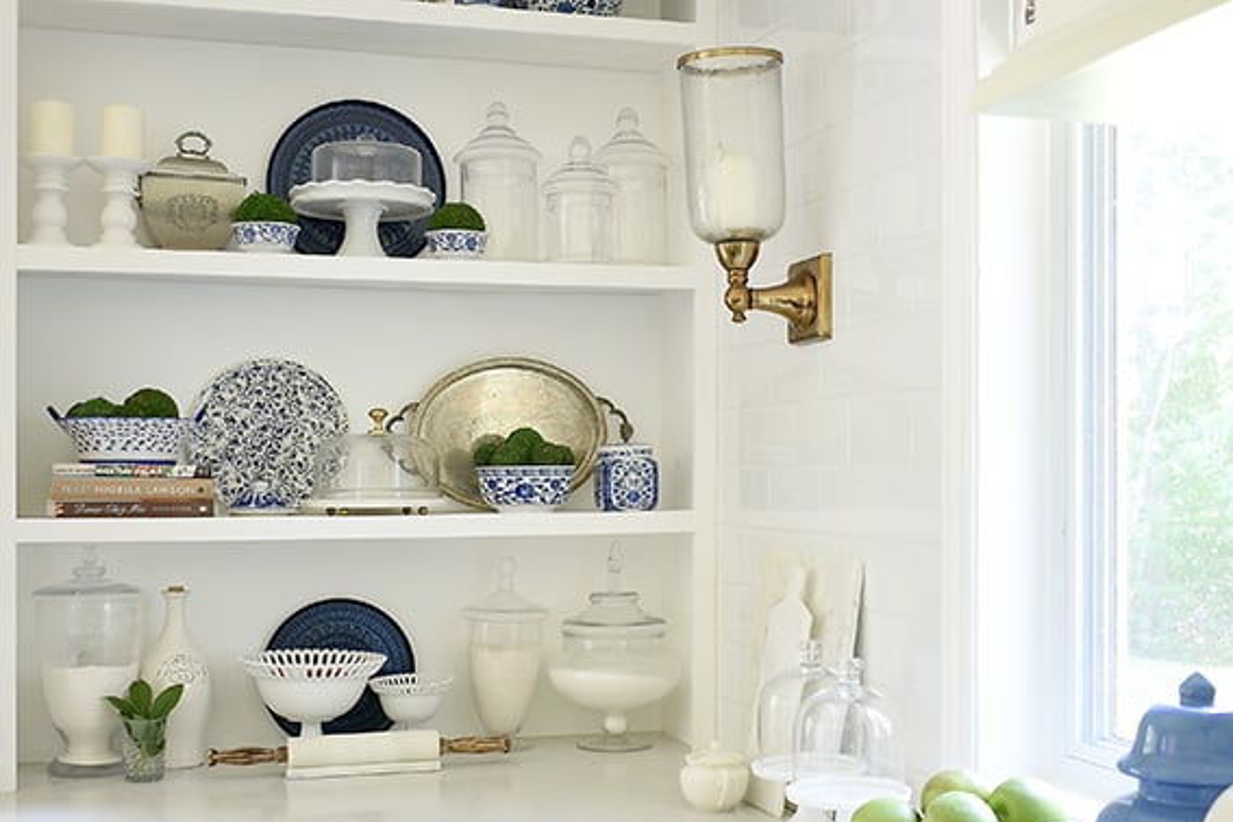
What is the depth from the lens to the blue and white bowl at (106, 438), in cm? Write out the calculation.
Opposite edges: (48, 417), (184, 428)
Real size across the view ≈ 22.1 cm
Apparent size = √((184 - 48)² + (428 - 417)²) = 136 px
Focal length ≈ 1630 px
Distance from the camera = focal length · real size / apparent size = 1630 · 22.1 / 136 = 264.9 cm
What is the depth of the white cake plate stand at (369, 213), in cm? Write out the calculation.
Opposite edges: (290, 204), (434, 208)
Real size across the view ≈ 24.3 cm
Apparent size = √((434 - 290)² + (208 - 204)²) = 144 px
Distance from the camera = focal length · real size / apparent size = 1630 · 24.3 / 144 = 275.1 cm
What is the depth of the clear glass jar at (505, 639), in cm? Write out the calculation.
Opposite edges: (505, 560), (505, 741)
Real size across the view ≈ 32.0 cm
Apparent size = 741 - 560 = 181 px
Distance from the camera = focal length · real size / apparent size = 1630 · 32.0 / 181 = 288.2 cm
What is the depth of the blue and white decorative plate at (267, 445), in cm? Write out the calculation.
Opposite edges: (187, 439), (347, 439)
Real size across the view ≈ 27.9 cm
Apparent size = 347 - 187 = 160 px
Distance from the camera = focal length · real size / apparent size = 1630 · 27.9 / 160 = 284.2 cm
